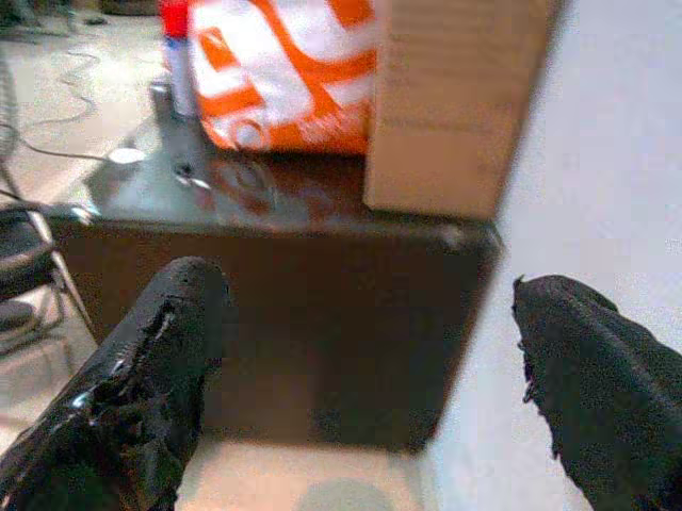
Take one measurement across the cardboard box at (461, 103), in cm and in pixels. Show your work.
True span ≈ 16.7 cm
Opposite edges: (376, 96), (527, 110)
Apparent span = √((527 - 376)² + (110 - 96)²) = 152 px
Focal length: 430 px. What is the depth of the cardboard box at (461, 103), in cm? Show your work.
Depth = focal length · true span / apparent span = 430 · 16.7 / 152 = 47.2 cm
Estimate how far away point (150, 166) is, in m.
0.627
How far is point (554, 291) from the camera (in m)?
0.087
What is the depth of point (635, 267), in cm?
30.2
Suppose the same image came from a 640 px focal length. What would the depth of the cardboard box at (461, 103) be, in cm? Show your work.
Depth = focal length · true span / apparent span = 640 · 16.7 / 152 = 70.3 cm
